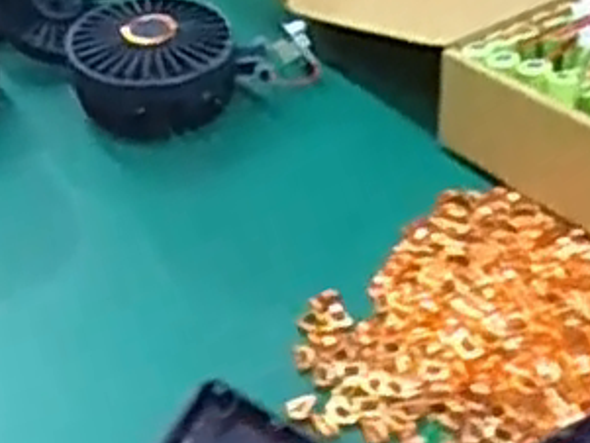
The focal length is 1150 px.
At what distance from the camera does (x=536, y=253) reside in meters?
0.511

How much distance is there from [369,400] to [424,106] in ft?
0.591

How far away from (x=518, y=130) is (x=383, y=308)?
0.139 meters

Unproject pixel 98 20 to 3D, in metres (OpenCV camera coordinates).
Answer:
(-0.103, -0.106, 0.594)

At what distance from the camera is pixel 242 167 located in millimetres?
573

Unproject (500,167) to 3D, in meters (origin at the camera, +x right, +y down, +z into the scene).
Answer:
(0.101, -0.027, 0.592)

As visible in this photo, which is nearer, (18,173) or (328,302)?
(328,302)

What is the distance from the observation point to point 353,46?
1.983 feet

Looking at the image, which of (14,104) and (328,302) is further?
(14,104)

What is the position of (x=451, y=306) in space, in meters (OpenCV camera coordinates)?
(0.064, 0.035, 0.492)

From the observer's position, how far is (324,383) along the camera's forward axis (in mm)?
466

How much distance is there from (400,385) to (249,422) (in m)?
0.075

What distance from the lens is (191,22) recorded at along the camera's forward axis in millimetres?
593

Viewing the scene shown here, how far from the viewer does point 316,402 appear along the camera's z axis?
0.453m

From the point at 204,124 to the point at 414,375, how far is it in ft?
0.658

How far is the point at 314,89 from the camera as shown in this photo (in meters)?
0.611

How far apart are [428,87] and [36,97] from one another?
0.213 meters

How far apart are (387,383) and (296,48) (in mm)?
227

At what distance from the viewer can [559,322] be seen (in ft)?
1.570

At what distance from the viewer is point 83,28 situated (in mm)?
591
